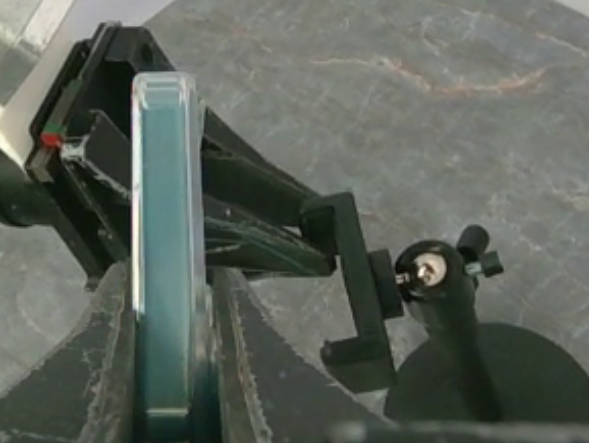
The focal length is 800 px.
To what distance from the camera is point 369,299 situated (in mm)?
300

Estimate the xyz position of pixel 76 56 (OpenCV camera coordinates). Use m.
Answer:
(-0.084, -0.064, 0.297)

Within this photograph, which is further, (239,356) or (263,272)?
(263,272)

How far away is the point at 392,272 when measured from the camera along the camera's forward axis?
31.4 cm

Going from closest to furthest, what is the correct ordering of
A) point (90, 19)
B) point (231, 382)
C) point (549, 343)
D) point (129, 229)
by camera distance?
point (231, 382) → point (129, 229) → point (549, 343) → point (90, 19)

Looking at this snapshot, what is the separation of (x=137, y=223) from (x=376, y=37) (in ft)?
1.839

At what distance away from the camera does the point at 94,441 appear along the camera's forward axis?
73 millimetres

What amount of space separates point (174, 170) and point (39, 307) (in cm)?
51.6

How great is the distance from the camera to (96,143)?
0.909 feet

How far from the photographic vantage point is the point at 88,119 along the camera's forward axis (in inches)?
11.04

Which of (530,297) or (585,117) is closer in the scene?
(530,297)

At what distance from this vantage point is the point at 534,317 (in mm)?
481

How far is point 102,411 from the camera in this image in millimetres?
82

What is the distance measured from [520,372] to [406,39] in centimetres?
29.5

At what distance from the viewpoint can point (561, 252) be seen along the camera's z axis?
0.498 meters

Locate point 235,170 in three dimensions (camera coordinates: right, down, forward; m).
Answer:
(-0.025, -0.021, 0.328)

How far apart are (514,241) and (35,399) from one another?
0.456 m
